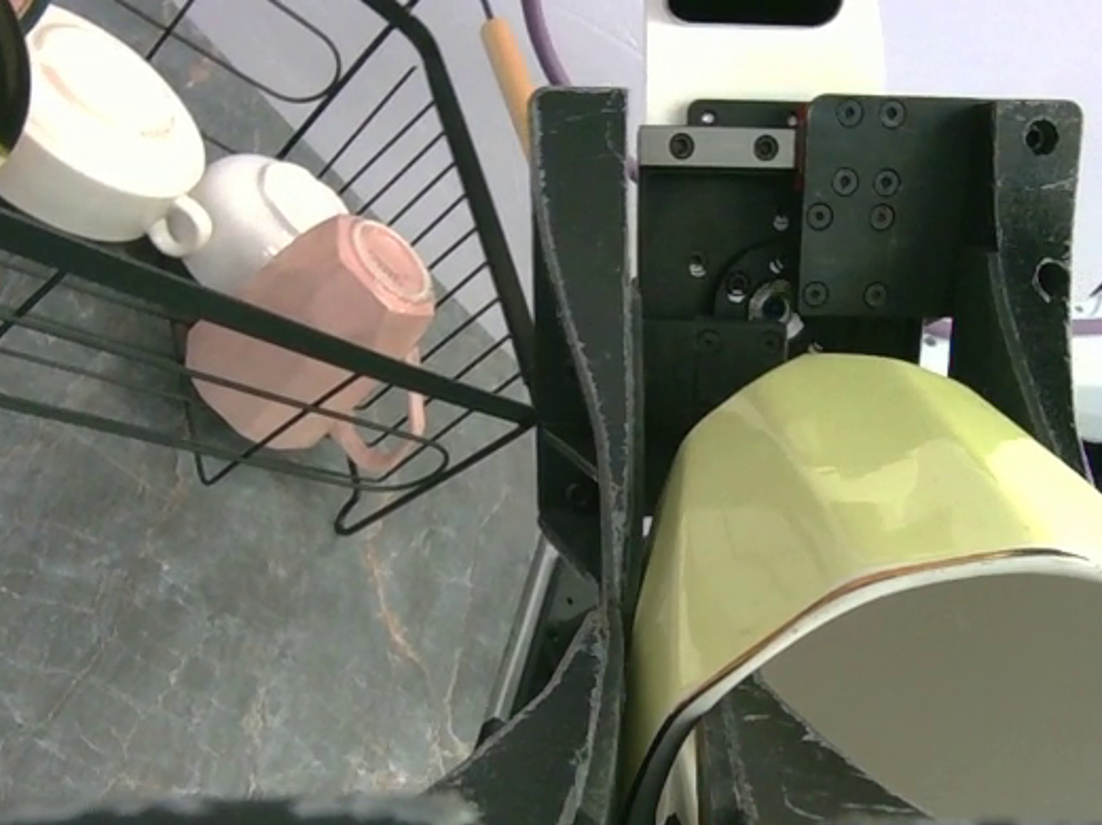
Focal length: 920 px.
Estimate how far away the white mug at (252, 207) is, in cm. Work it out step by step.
Physical size ≈ 8.6 cm
Opposite edges: (184, 257), (305, 169)
Size in pixels = √((305 − 184)² + (257 − 169)²) = 150 px
Depth = focal length × physical size ÷ size in pixels = 920 × 8.6 ÷ 150 = 52.7 cm
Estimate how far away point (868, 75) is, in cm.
22.3
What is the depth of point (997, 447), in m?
0.14
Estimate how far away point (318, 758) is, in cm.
44.1
